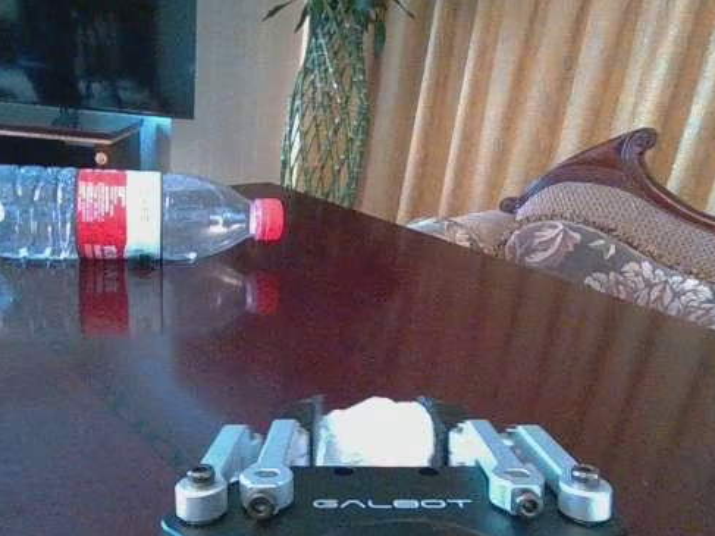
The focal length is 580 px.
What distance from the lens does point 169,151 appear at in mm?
2486

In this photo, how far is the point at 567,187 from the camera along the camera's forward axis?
1607 mm

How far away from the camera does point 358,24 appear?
1941 millimetres

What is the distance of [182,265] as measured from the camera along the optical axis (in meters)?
0.429

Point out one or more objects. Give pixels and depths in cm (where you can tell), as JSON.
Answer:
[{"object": "red label", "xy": [118, 215], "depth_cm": 39.1}, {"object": "crumpled white paper wad", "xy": [379, 432]}]

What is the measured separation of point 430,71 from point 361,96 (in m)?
0.557

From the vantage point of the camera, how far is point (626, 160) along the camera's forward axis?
1.526 m

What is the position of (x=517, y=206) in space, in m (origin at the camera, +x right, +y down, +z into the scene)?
(0.471, -0.181, 1.707)

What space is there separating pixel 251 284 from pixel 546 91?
2.044 metres

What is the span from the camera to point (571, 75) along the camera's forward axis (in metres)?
2.110

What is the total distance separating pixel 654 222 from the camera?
1467 mm

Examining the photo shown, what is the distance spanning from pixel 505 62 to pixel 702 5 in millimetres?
662

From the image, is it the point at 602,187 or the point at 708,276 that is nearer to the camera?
the point at 708,276

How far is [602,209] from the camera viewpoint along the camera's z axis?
1513 millimetres

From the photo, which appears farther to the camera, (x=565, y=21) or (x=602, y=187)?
(x=565, y=21)

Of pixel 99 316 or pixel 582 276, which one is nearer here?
pixel 99 316

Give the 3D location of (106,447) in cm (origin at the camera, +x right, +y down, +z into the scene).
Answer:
(-10.2, 7.3, 22.7)

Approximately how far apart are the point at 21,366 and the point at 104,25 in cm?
210.6
